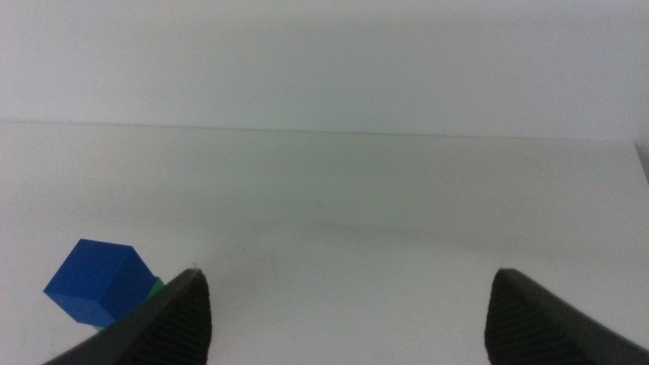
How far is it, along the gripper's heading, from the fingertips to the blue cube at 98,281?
about 20.0 cm

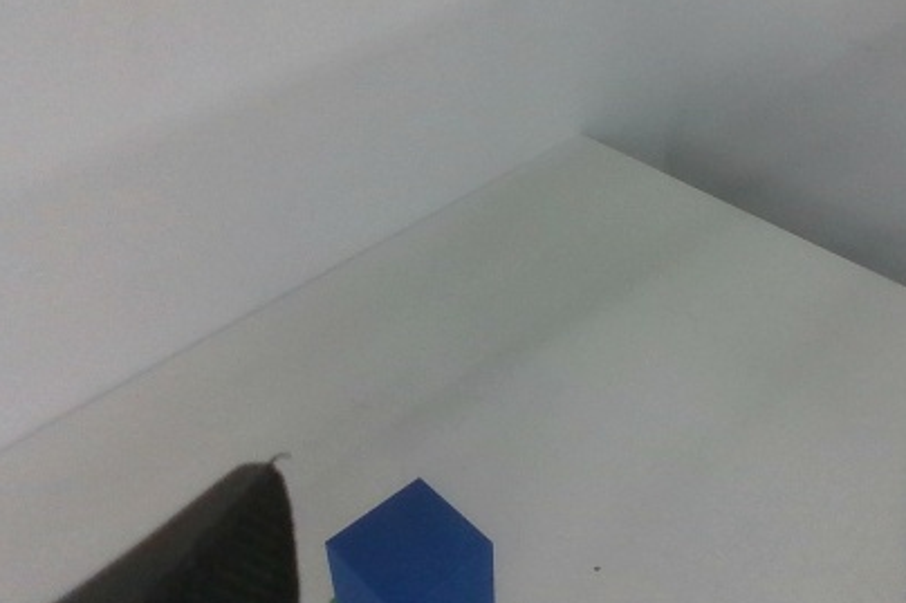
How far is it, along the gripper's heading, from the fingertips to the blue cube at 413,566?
about 24.7 cm

